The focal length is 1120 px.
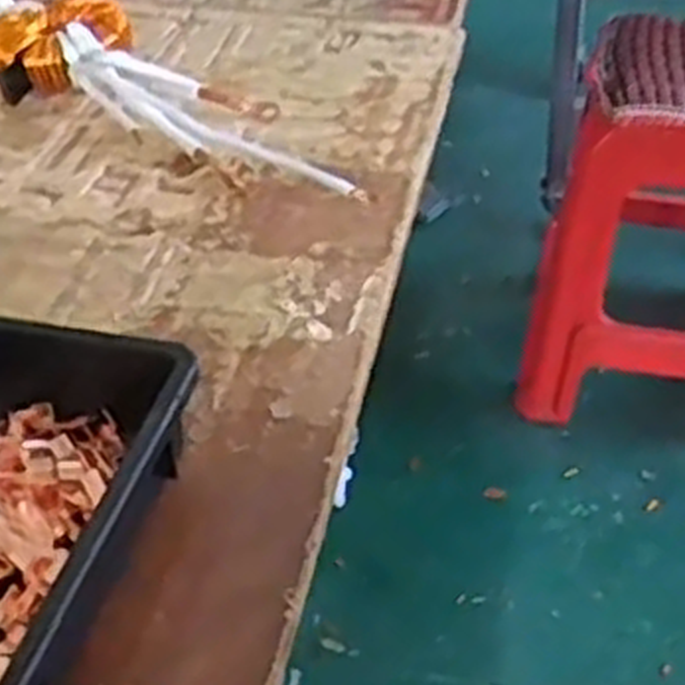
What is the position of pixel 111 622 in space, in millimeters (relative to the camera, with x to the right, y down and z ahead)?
(-112, 137, 545)

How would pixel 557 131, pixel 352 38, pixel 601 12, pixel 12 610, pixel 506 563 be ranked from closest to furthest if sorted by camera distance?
1. pixel 12 610
2. pixel 352 38
3. pixel 506 563
4. pixel 557 131
5. pixel 601 12

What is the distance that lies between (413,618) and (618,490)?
38.7 cm

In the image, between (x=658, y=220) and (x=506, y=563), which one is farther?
(x=658, y=220)

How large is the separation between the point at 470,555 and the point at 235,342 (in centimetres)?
92.0

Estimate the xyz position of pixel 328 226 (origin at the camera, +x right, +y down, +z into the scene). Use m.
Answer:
(-0.009, -0.080, 0.796)

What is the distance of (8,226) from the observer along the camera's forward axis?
2.644 ft

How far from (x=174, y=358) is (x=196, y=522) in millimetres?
87

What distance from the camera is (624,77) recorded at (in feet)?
4.921

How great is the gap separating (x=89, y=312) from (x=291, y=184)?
18.9cm

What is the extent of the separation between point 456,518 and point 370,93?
793 millimetres

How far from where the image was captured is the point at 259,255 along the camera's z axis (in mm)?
772

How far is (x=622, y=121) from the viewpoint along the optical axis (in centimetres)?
145.9

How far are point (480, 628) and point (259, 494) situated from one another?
2.984 ft

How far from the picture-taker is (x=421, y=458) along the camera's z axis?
1.637 meters

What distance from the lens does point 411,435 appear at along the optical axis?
1656 mm

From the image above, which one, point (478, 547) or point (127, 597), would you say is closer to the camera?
point (127, 597)

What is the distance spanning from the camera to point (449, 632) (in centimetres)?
142.7

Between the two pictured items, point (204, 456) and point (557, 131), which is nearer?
point (204, 456)

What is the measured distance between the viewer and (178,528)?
0.587m

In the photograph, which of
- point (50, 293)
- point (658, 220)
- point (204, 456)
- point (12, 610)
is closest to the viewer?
point (12, 610)

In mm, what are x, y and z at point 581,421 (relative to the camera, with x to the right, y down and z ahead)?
(363, 120, 1669)

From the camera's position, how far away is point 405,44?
3.342 feet
